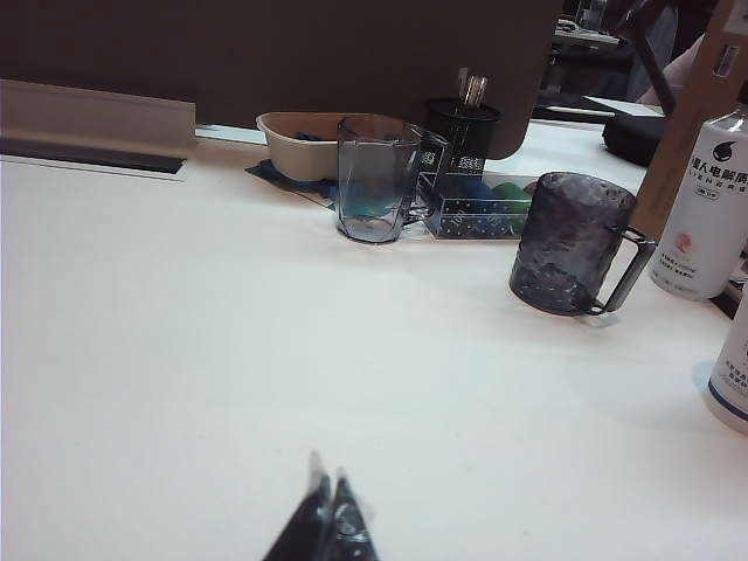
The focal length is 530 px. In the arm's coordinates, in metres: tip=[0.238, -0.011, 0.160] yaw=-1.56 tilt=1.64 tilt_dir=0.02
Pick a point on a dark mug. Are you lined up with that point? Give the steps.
Dark mug: at (572, 244)
Going straight down, the gripper lands: below the picture
Gap right in the picture ≈ 0.157 m
Gap up in the picture ≈ 0.302 m
Picture right, in the arm's axes = (cos(yaw), sin(yaw)) = (cos(-1.56), sin(-1.56)) = (0.011, -1.000)
Picture up, in the arm's axes = (-sin(yaw), cos(yaw)) = (1.000, 0.011)
Move = gap right × picture right + gap up × picture up = 0.157 × (0.011, -1.000) + 0.302 × (1.000, 0.011) = (0.304, -0.154) m
Target = tip + move = (0.238, -0.011) + (0.304, -0.154) = (0.542, -0.165) m
Distance to move = √(0.304² + (-0.154)²) = 0.341 m
Lined up (within 0.02 m)? 0.341 ≥ 0.02, so no
